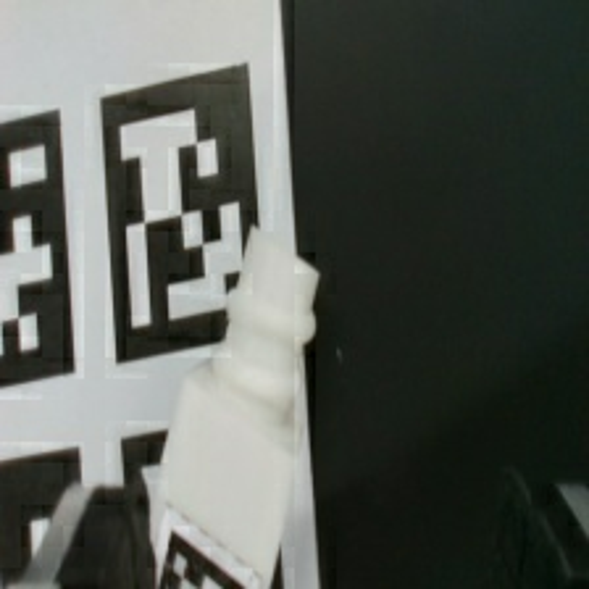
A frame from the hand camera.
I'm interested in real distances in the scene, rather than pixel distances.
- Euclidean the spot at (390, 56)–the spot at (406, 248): 3.4 cm
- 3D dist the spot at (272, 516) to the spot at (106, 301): 7.3 cm
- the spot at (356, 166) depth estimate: 12.9 cm
